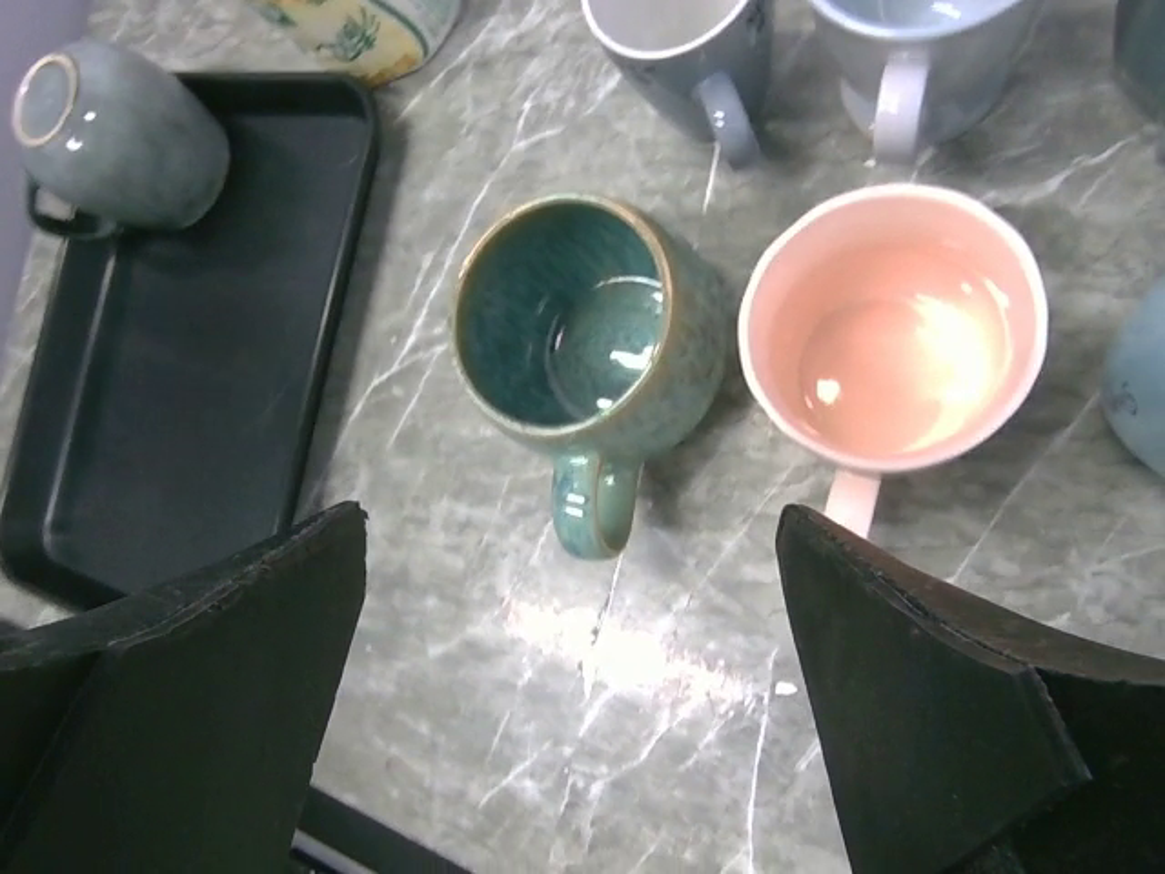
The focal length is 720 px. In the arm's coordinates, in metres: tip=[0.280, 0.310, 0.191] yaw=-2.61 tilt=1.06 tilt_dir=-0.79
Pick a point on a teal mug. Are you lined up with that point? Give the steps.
Teal mug: pixel (583, 328)
Where the gripper would land if lowered vertically: (750, 528)
Offset right in the image ~ -0.072 m
Offset up in the image ~ 0.092 m
Image right, in the arm's axes = (cos(yaw), sin(yaw)) = (cos(-2.61), sin(-2.61)) = (-0.862, -0.507)
Image up, in the arm's axes = (-sin(yaw), cos(yaw)) = (0.507, -0.862)
Move = offset right * image right + offset up * image up = -0.072 * (-0.862, -0.507) + 0.092 * (0.507, -0.862) = (0.109, -0.043) m
New position = tip + move = (0.280, 0.310) + (0.109, -0.043) = (0.389, 0.267) m
Length of the move = sqrt(0.109**2 + (-0.043)**2) = 0.117 m
Lined up (within 0.02 m)? 0.117 >= 0.02, so no
